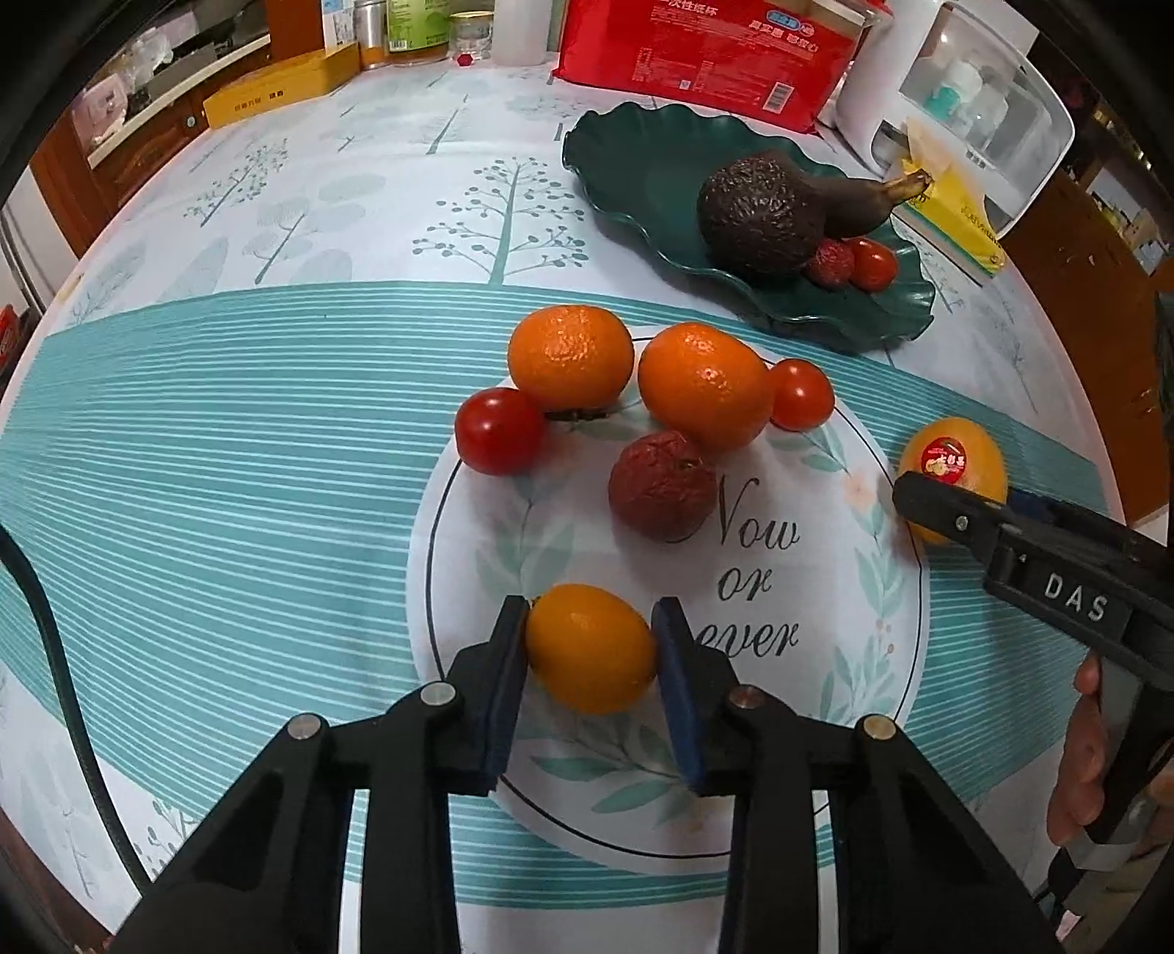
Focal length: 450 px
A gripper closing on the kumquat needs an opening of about 3.4 cm.
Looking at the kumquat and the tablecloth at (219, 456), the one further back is the tablecloth.
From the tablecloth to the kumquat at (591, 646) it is 15.5 cm.
